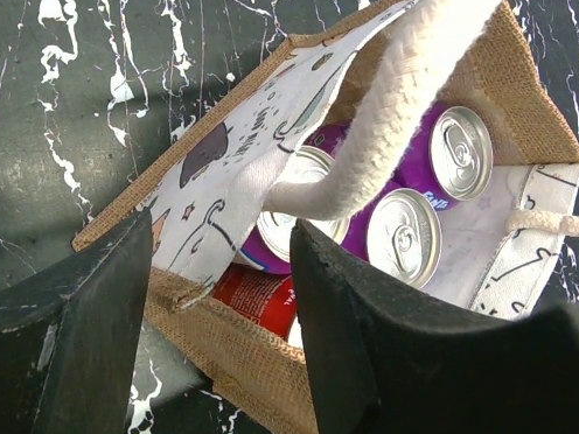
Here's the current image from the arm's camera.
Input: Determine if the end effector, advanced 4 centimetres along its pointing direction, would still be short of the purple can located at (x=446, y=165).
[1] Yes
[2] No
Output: [1] Yes
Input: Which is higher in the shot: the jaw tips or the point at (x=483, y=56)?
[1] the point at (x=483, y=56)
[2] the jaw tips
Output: [1] the point at (x=483, y=56)
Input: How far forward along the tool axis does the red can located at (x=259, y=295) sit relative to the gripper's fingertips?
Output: 1.2 centimetres
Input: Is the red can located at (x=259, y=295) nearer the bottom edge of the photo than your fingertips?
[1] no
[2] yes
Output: [2] yes
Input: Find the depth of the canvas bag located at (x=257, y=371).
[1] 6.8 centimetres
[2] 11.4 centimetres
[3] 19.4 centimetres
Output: [3] 19.4 centimetres
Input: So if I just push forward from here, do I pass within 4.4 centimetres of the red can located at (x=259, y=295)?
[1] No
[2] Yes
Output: [1] No
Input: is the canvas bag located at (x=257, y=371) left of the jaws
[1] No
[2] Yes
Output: [1] No
